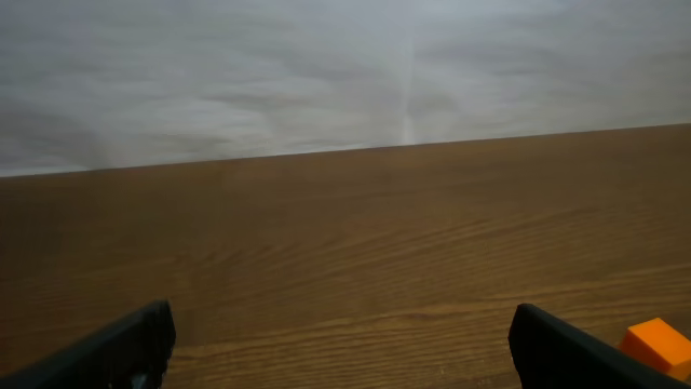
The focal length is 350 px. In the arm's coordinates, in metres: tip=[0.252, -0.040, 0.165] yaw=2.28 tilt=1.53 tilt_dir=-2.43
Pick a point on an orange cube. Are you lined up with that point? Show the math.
Orange cube: at (653, 344)
Going straight down, the gripper lands: below the image
Gap right in the image ~ 0.193 m
Gap up in the image ~ 0.081 m
Image right, in the arm's axes = (cos(yaw), sin(yaw)) = (cos(2.28), sin(2.28)) = (-0.651, 0.759)
Image up, in the arm's axes = (-sin(yaw), cos(yaw)) = (-0.759, -0.651)
Move = gap right * image right + gap up * image up = 0.193 * (-0.651, 0.759) + 0.081 * (-0.759, -0.651) = (-0.187, 0.094) m
Goal = tip + move = (0.252, -0.040) + (-0.187, 0.094) = (0.065, 0.054) m
Distance to move = sqrt((-0.187)**2 + 0.094**2) = 0.209 m
Lined up (within 0.02 m)? 0.209 >= 0.02, so no
